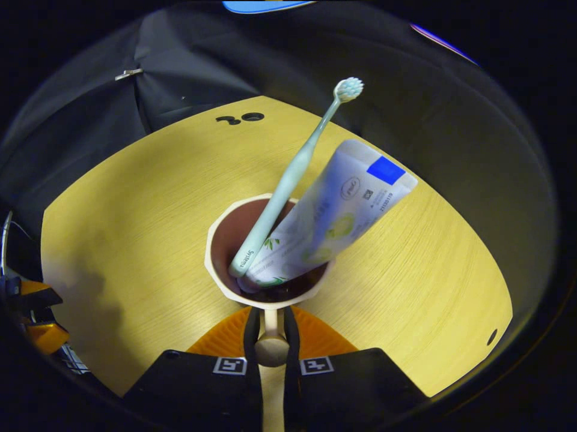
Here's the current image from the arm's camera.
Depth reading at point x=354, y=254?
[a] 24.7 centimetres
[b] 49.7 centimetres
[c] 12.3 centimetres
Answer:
a
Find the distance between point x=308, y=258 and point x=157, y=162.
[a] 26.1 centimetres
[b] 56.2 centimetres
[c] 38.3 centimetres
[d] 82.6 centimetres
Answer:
c
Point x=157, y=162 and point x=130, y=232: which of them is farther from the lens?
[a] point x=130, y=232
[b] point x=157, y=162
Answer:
b
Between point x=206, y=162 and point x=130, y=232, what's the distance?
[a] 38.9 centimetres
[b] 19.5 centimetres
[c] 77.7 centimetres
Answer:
b
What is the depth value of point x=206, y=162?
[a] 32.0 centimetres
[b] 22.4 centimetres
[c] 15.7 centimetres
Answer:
a
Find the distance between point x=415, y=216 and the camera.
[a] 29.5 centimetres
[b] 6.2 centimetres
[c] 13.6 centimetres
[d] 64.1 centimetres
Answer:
a
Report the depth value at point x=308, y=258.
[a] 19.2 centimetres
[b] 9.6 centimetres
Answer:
b
